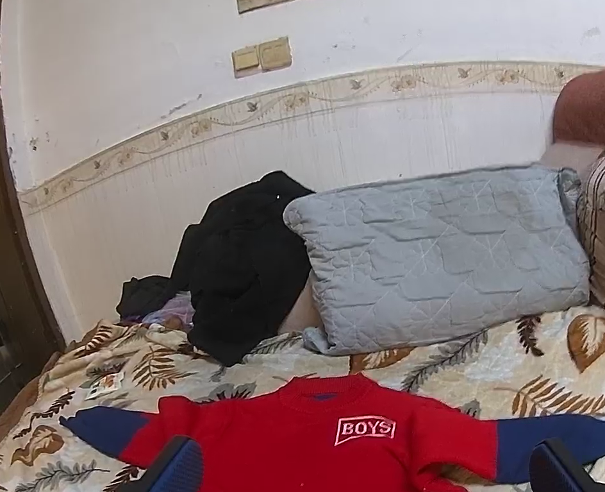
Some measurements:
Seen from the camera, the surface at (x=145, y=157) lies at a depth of 1.21 m.
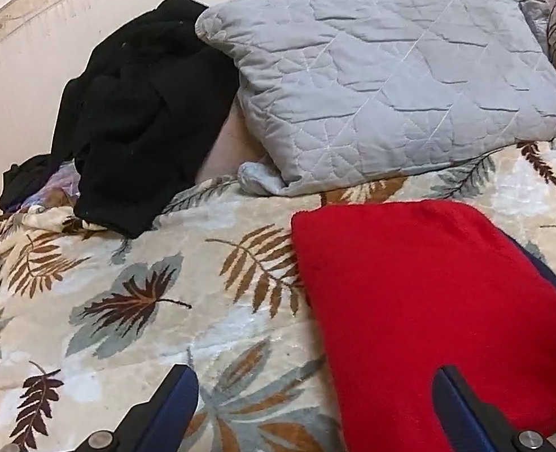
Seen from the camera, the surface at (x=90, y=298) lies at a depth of 0.36 m.
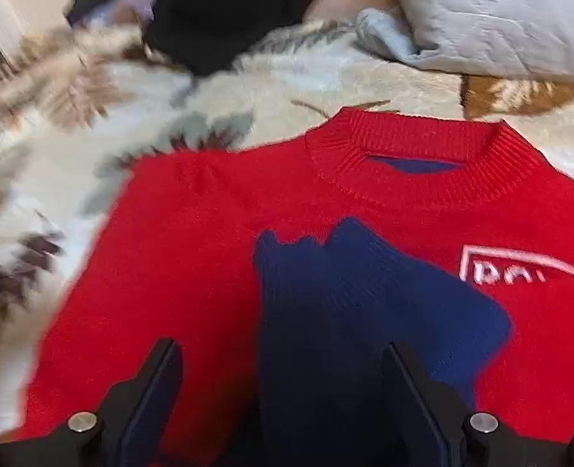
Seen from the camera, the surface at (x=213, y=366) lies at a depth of 0.18 m.
